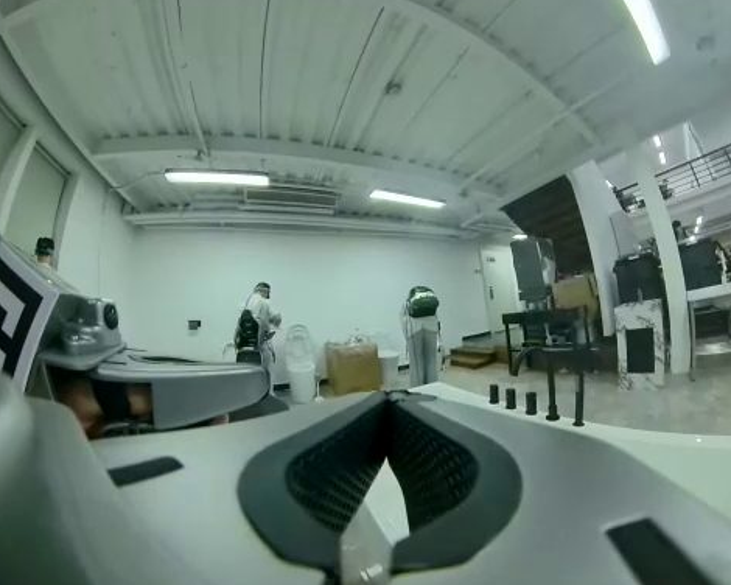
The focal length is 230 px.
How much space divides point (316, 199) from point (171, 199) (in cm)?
229.3

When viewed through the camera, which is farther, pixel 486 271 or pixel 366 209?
pixel 486 271

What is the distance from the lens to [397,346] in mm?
4190

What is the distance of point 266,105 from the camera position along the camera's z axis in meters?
1.71

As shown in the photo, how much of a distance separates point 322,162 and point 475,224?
3317mm

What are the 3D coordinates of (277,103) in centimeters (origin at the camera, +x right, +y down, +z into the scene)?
(-83.2, -169.9, 171.7)

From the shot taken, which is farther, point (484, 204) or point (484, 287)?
point (484, 287)

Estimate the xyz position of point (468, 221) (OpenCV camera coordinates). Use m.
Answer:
(1.935, -1.326, 4.036)

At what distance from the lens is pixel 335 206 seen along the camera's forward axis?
3348 mm

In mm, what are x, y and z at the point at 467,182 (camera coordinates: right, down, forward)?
(1377, -1494, 2826)

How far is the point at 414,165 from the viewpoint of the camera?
2776mm

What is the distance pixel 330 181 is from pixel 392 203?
4.025ft

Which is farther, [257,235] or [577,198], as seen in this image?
[257,235]

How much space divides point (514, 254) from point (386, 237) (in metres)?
2.34

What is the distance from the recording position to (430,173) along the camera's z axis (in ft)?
9.35

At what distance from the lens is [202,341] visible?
316.4 centimetres

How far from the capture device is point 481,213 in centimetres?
377.5

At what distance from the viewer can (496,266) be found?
535.9cm

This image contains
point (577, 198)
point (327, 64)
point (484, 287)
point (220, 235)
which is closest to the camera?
point (327, 64)

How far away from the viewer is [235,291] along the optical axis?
342.5 cm

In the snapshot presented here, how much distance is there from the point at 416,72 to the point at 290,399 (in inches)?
151.59

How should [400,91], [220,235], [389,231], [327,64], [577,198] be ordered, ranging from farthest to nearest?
[389,231], [220,235], [577,198], [400,91], [327,64]

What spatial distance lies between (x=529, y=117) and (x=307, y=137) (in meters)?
2.46
